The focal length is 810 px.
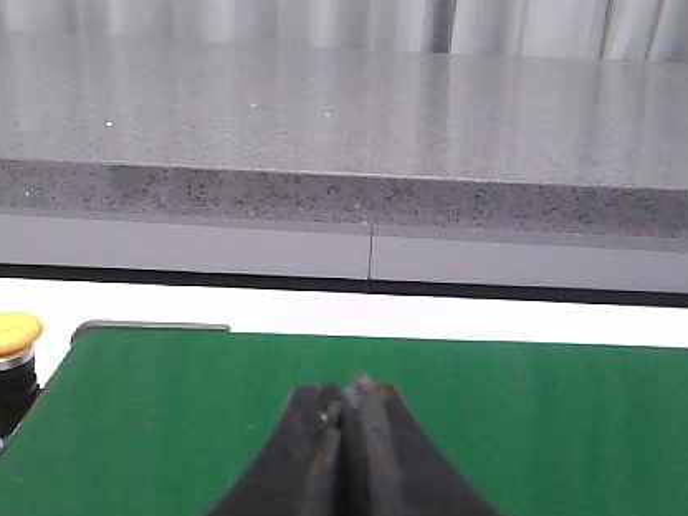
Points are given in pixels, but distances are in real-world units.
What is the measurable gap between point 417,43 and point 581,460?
2.682 feet

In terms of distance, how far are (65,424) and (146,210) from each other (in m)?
0.289

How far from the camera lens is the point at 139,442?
329 mm

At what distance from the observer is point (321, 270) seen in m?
0.631

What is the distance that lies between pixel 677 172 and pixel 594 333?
0.468ft

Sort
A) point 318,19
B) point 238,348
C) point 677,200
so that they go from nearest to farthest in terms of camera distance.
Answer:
point 238,348, point 677,200, point 318,19

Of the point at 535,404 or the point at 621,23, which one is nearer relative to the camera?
the point at 535,404

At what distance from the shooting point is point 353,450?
0.106 metres

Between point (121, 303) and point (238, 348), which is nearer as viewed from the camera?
point (238, 348)

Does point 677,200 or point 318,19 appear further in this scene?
point 318,19

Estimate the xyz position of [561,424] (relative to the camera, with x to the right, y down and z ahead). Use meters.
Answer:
(0.094, 0.072, 0.351)

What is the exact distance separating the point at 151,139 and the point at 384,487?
598mm

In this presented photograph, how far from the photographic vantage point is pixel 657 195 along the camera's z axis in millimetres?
580

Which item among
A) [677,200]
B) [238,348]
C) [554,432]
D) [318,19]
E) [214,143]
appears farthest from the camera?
[318,19]

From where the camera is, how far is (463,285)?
63.4 cm

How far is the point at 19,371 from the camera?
0.403 meters

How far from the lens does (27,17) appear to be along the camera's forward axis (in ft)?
3.502

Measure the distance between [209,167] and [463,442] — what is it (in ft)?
1.070

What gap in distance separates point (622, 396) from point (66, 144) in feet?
1.481

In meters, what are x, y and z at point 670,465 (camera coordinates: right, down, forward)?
(0.130, 0.083, 0.327)

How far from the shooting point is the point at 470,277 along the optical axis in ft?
2.068

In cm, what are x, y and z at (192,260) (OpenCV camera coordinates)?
(-11.8, 0.2, 63.0)

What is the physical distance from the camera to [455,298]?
0.624 meters
